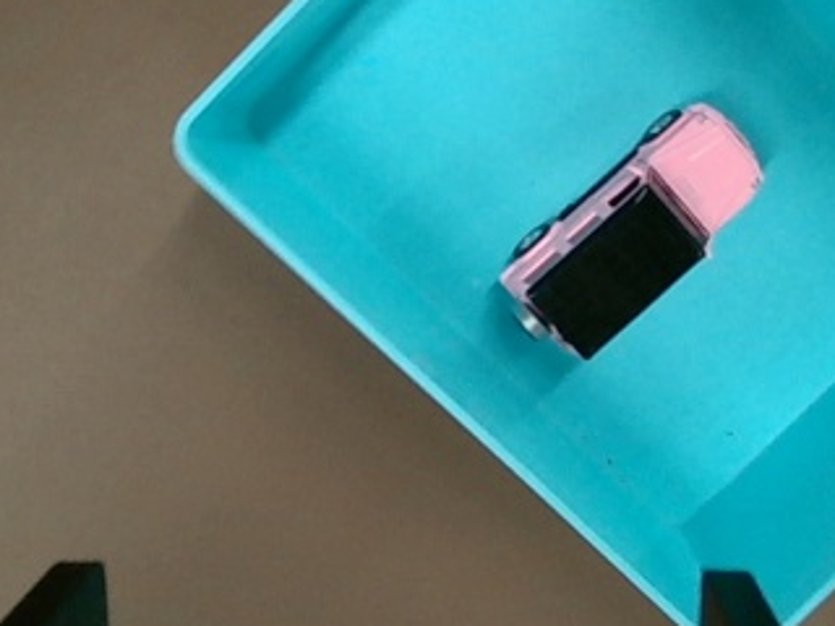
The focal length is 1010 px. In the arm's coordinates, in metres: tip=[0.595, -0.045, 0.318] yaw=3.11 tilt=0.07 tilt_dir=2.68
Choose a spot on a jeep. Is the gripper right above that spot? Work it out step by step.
Jeep: pixel (630, 230)
Where the gripper would land: (405, 248)
Gap right in the picture ≈ 0.097 m
Gap up in the picture ≈ 0.014 m
Picture right, in the arm's axes = (cos(yaw), sin(yaw)) = (cos(3.11), sin(3.11)) = (-1.000, 0.032)
Picture up, in the arm's axes = (-sin(yaw), cos(yaw)) = (-0.032, -1.000)
Move = gap right × picture right + gap up × picture up = 0.097 × (-1.000, 0.032) + 0.014 × (-0.032, -1.000) = (-0.097, -0.011) m
Goal = tip + move = (0.595, -0.045) + (-0.097, -0.011) = (0.498, -0.056) m
Distance to move = √((-0.097)² + (-0.011)²) = 0.098 m
Lined up (within 0.02 m)? 0.098 ≥ 0.02, so no
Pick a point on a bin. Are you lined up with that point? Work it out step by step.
Bin: pixel (812, 11)
Where the gripper would land: (405, 248)
Gap right in the picture ≈ 0.188 m
Gap up in the picture ≈ 0.109 m
Picture right, in the arm's axes = (cos(yaw), sin(yaw)) = (cos(3.11), sin(3.11)) = (-1.000, 0.032)
Picture up, in the arm's axes = (-sin(yaw), cos(yaw)) = (-0.032, -1.000)
Move = gap right × picture right + gap up × picture up = 0.188 × (-1.000, 0.032) + 0.109 × (-0.032, -1.000) = (-0.191, -0.103) m
Goal = tip + move = (0.595, -0.045) + (-0.191, -0.103) = (0.404, -0.148) m
Distance to move = √((-0.191)² + (-0.103)²) = 0.217 m
Lined up (within 0.02 m)? 0.217 ≥ 0.02, so no
